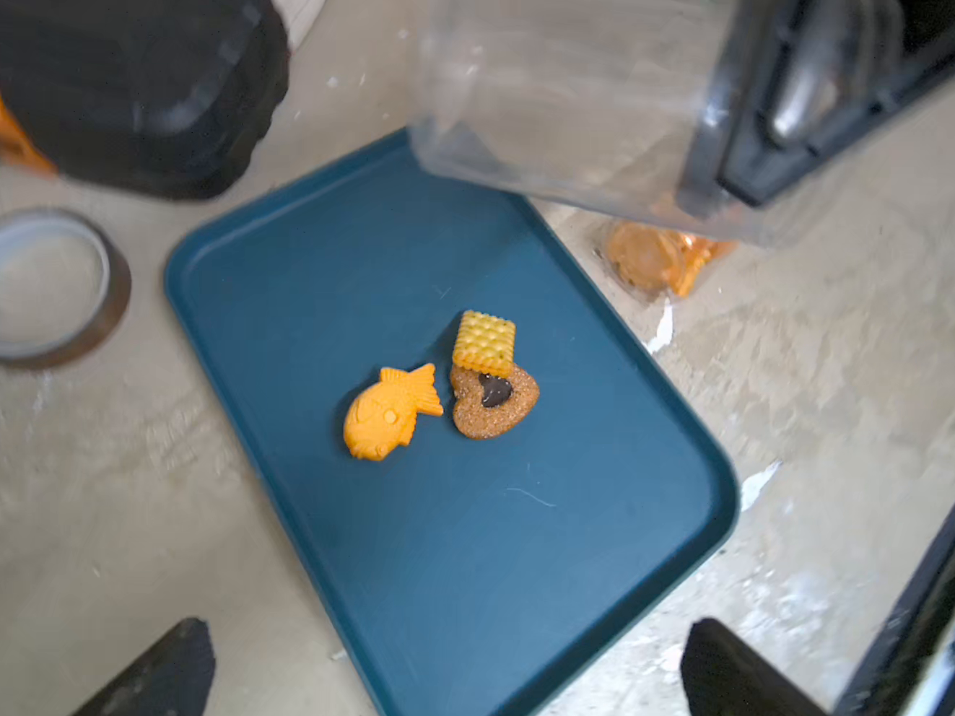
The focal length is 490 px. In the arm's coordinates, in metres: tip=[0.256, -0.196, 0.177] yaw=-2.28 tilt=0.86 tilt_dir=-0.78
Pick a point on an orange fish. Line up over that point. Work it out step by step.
Orange fish: pixel (393, 411)
Going straight down, the gripper lands at: (424, 611)
Offset right in the picture: about -0.018 m
Offset up in the picture: about 0.092 m
Picture right, in the arm's axes = (cos(yaw), sin(yaw)) = (cos(-2.28), sin(-2.28)) = (-0.651, -0.759)
Picture up, in the arm's axes = (-sin(yaw), cos(yaw)) = (0.759, -0.651)
Move = offset right * picture right + offset up * picture up = -0.018 * (-0.651, -0.759) + 0.092 * (0.759, -0.651) = (0.082, -0.046) m
Target = tip + move = (0.256, -0.196) + (0.082, -0.046) = (0.338, -0.242) m
Length of the move = sqrt(0.082^2 + (-0.046)^2) = 0.094 m
Lined up before the move (within 0.02 m)? 0.094 >= 0.02, so no
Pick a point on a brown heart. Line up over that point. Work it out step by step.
Brown heart: pixel (488, 392)
Going straight down, the gripper lands at: (424, 611)
Offset right in the picture: about 0.034 m
Offset up in the picture: about 0.106 m
Picture right, in the arm's axes = (cos(yaw), sin(yaw)) = (cos(-2.28), sin(-2.28)) = (-0.651, -0.759)
Picture up, in the arm's axes = (-sin(yaw), cos(yaw)) = (0.759, -0.651)
Move = offset right * picture right + offset up * picture up = 0.034 * (-0.651, -0.759) + 0.106 * (0.759, -0.651) = (0.058, -0.095) m
Target = tip + move = (0.256, -0.196) + (0.058, -0.095) = (0.314, -0.291) m
Length of the move = sqrt(0.058^2 + (-0.095)^2) = 0.111 m
Lined up before the move (within 0.02 m)? 0.111 >= 0.02, so no
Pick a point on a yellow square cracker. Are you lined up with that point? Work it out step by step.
Yellow square cracker: pixel (483, 338)
Going straight down, the gripper lands at: (424, 611)
Offset right in the picture: about 0.031 m
Offset up in the picture: about 0.132 m
Picture right, in the arm's axes = (cos(yaw), sin(yaw)) = (cos(-2.28), sin(-2.28)) = (-0.651, -0.759)
Picture up, in the arm's axes = (-sin(yaw), cos(yaw)) = (0.759, -0.651)
Move = offset right * picture right + offset up * picture up = 0.031 * (-0.651, -0.759) + 0.132 * (0.759, -0.651) = (0.080, -0.109) m
Target = tip + move = (0.256, -0.196) + (0.080, -0.109) = (0.336, -0.305) m
Length of the move = sqrt(0.080^2 + (-0.109)^2) = 0.135 m
Lined up (within 0.02 m)? 0.135 >= 0.02, so no
